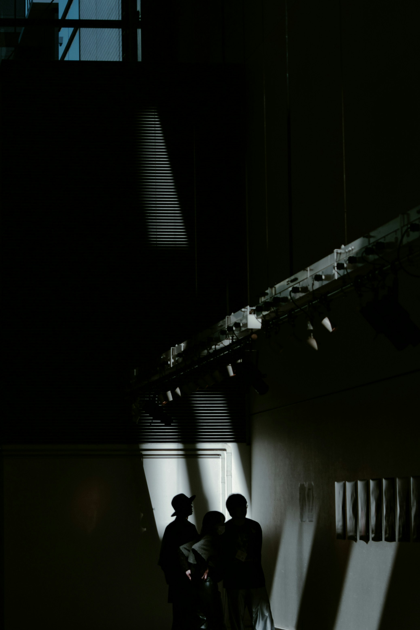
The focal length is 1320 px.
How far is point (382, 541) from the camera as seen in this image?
11.6 meters

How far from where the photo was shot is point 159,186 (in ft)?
52.3

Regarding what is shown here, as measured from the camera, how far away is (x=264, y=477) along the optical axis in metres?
15.3

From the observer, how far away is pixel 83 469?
15403mm

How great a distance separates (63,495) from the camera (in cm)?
1533

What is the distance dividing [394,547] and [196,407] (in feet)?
16.1

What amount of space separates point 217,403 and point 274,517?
1.72m

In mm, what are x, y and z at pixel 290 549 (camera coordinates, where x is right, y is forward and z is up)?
(874, 14321, -2537)

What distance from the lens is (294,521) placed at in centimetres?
1417

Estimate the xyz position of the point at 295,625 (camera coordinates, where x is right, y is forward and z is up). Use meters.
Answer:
(0.92, 14.07, -3.31)

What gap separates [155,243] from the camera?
51.9 ft

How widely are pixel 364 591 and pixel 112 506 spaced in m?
4.23

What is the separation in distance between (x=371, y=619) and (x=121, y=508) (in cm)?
439

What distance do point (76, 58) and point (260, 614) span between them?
9.06 metres

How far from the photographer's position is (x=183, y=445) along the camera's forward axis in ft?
51.7

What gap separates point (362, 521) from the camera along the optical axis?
471 inches

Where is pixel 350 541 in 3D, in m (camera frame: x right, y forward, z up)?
(1.32, 12.44, -2.13)
